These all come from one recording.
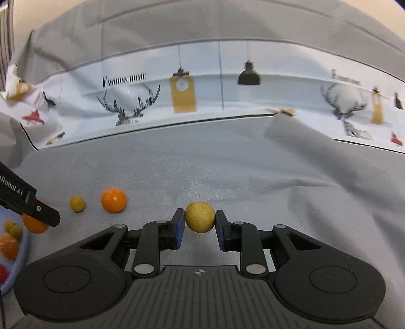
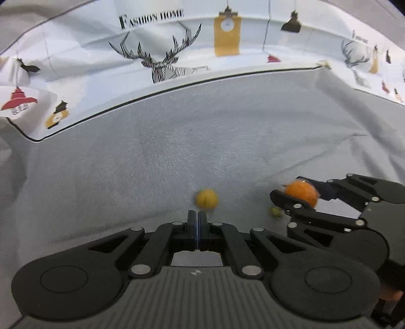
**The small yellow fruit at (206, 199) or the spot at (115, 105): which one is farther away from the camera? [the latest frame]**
The spot at (115, 105)

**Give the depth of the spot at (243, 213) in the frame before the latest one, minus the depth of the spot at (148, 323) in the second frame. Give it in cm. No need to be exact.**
20 centimeters

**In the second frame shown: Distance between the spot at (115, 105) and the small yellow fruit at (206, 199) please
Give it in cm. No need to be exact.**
23 centimeters

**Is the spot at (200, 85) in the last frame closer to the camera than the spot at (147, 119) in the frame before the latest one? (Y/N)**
Y

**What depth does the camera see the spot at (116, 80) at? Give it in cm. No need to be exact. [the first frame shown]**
43 centimeters

